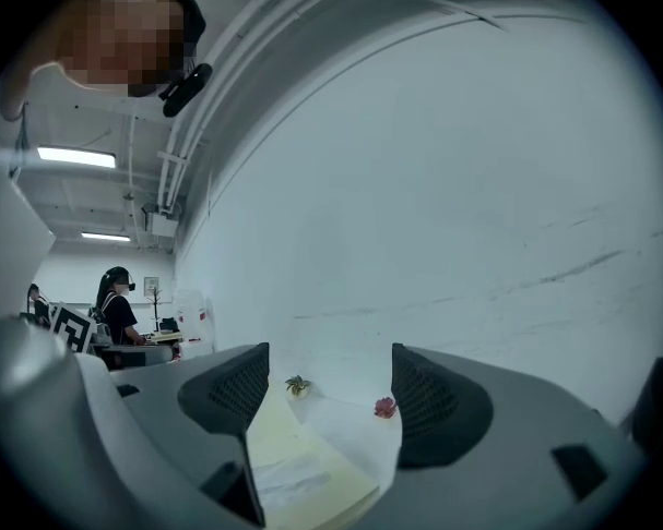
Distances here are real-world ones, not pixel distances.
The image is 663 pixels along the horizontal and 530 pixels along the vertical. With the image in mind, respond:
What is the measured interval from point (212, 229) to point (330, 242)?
1.38 meters

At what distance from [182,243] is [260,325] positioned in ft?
10.65

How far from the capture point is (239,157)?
107.6cm

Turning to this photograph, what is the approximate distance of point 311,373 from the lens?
0.54 meters

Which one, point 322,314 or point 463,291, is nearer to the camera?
point 463,291

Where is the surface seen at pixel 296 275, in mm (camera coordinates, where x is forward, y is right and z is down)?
(607, -131, 39)

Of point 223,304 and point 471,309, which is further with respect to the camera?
point 223,304

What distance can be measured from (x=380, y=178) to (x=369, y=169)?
0.168ft

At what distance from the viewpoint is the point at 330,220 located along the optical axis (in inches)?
20.83

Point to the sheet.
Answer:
(291, 472)

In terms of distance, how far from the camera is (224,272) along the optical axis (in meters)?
1.05

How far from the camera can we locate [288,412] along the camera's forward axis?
0.39 metres

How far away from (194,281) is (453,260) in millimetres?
2414

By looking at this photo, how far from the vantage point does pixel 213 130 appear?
61.08 inches

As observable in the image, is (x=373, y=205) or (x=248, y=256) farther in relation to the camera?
(x=248, y=256)

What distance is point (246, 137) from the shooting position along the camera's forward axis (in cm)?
108.3

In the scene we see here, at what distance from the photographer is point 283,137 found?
74.1 cm

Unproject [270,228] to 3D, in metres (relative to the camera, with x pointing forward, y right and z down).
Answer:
(0.728, -0.284, -0.170)
